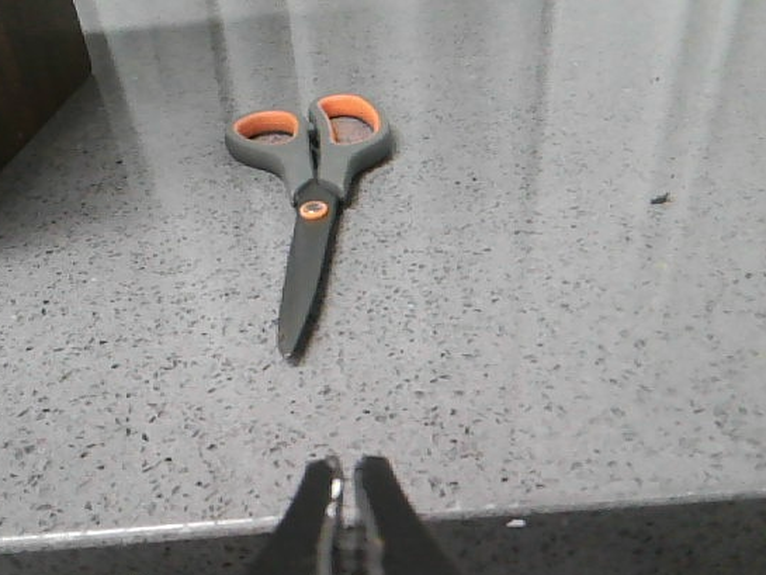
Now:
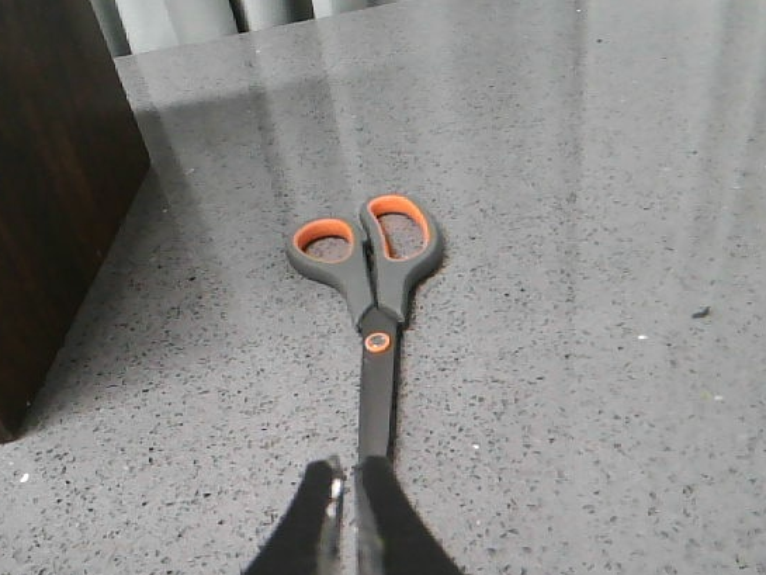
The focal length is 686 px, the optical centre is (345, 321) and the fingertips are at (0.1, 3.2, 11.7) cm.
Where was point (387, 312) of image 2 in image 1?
[327, 187]
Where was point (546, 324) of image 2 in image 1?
[496, 206]
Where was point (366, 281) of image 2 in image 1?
[307, 161]
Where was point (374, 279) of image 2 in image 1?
[316, 158]
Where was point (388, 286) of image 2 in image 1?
[331, 163]
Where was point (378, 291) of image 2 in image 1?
[320, 168]
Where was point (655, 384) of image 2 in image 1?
[609, 256]
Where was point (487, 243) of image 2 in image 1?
[440, 142]
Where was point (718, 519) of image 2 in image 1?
[673, 369]
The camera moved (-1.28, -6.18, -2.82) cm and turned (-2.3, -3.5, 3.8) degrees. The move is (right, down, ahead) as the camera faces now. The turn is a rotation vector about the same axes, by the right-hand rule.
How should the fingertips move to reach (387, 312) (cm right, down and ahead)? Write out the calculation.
In image 1: (327, 187)
Lens distortion: small
Corrected for the turn = (327, 187) rotated by (2.3, 3.5, -3.8) degrees = (359, 158)
Parallax in y = 158 - 312 = -154 px
Pixels from centre = 158 - 321 = -163 px
Depth = (focal length × move down - pixels from centre × move ahead) / parallax = (686 × (-6.18) - (-163) × (-2.82)) / (-154) = (-4239.48 - 459.66) / (-154) = -4699.14 / (-154) = 30.5 cm
Right of the camera = (x - centre x) × depth / focal length = (387 - 345) × 30.5 / 686 = 1.9 cm
Down from the camera = (y - centre y) × depth / focal length = (312 - 321) × 30.5 / 686 = -0.4 cm
From the fingertips = (right, down, depth) - fingertips = (1.9, -0.4, 30.5) - (0.1, 3.2, 11.7) = (1.8, -3.6, 18.8) cm
If I closed now, would that point be between the fingertips? no
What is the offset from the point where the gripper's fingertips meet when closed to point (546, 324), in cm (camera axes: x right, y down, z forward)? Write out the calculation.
In image 1: (496, 206)
Lens distortion: small
Corrected for the turn = (496, 206) rotated by (2.3, 3.5, -3.8) degrees = (533, 164)
Parallax in y = 164 - 324 = -160 px
Pixels from centre = 164 - 321 = -157 px
Depth = (focal length × move down - pixels from centre × move ahead) / parallax = (686 × (-6.18) - (-157) × (-2.82)) / (-160) = (-4239.48 - 442.74) / (-160) = -4682.22 / (-160) = 29.3 cm
Right of the camera = (x - centre x) × depth / focal length = (546 - 345) × 29.3 / 686 = 8.6 cm
Down from the camera = (y - centre y) × depth / focal length = (324 - 321) × 29.3 / 686 = 0.1 cm
From the fingertips = (right, down, depth) - fingertips = (8.6, 0.1, 29.3) - (0.1, 3.2, 11.7) = (8.5, -3.1, 17.6) cm
If I closed now, would that point be between the fingertips? no
